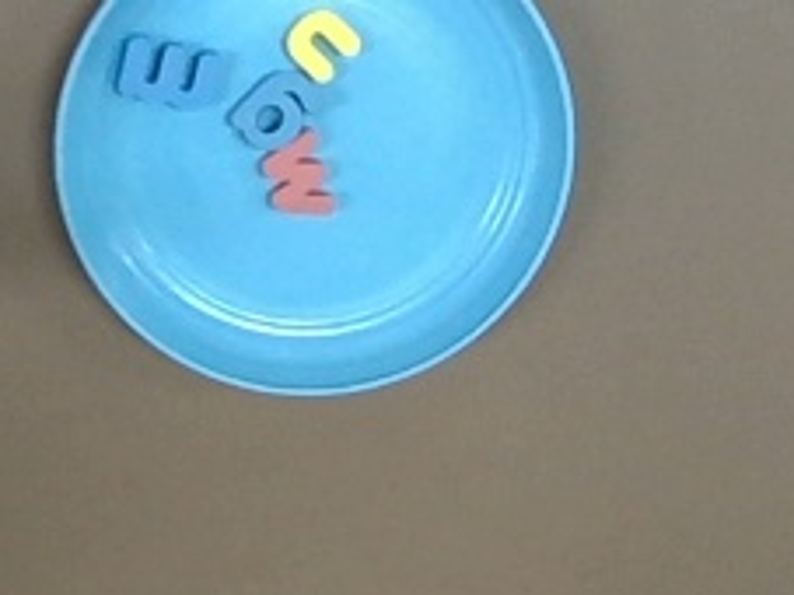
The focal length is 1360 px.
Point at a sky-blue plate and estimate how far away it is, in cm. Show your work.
Location: (445, 124)
Endpoints: (57, 145), (575, 145)
Size in the image = 575 − 57 = 518 px
Actual size ≈ 19.8 cm
Distance = focal length × actual size / size in the image = 1360 × 19.8 / 518 = 52.0 cm
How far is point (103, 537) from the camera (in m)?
0.587
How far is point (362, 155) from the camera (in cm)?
53.7
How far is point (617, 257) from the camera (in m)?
0.555
